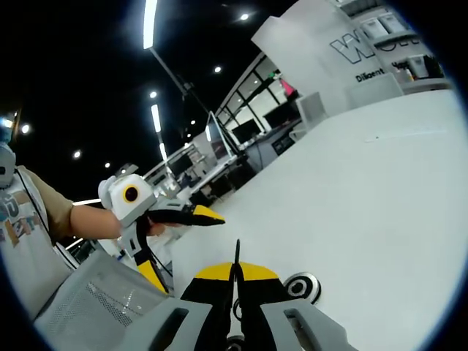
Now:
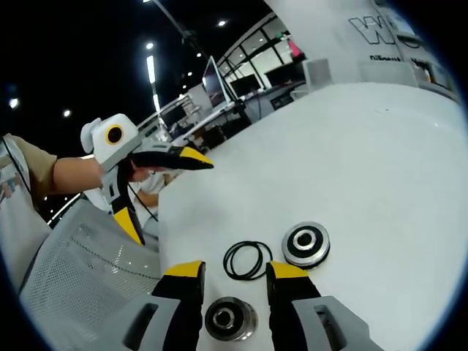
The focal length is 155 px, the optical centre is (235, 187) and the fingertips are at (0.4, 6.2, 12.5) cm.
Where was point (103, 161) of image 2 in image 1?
[122, 218]
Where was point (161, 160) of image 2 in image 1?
[176, 217]
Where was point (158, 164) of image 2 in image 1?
[173, 221]
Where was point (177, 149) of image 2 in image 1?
[190, 207]
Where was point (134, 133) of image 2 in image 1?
[149, 192]
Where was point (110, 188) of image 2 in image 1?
[131, 242]
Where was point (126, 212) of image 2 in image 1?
[149, 265]
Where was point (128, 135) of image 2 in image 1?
[143, 195]
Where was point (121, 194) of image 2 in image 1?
[142, 248]
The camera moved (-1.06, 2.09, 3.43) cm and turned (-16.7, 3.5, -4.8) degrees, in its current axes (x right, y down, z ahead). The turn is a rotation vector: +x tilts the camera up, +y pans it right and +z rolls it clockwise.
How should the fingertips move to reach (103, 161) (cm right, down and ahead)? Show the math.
Same point in image 1: (122, 218)
Lens distortion: too large to triangulate
Depth by eye ~ 15.6 cm
Right of the camera ~ -18.4 cm
Down from the camera ~ -3.5 cm
From the fingertips = (right, down, depth) - fingertips = (-18.4, -3.5, 15.6) - (0.4, 6.2, 12.5) = (-18.8, -9.7, 3.1) cm
Between the fingers? no
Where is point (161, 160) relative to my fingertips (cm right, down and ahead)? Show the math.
Same point in image 1: (176, 217)
Lens distortion: too large to triangulate
Depth by eye ~ 20.1 cm
Right of the camera ~ -10.6 cm
Down from the camera ~ -3.8 cm
From the fingertips = (right, down, depth) - fingertips = (-10.6, -3.8, 20.1) - (0.4, 6.2, 12.5) = (-11.0, -10.0, 7.6) cm
Between the fingers? no
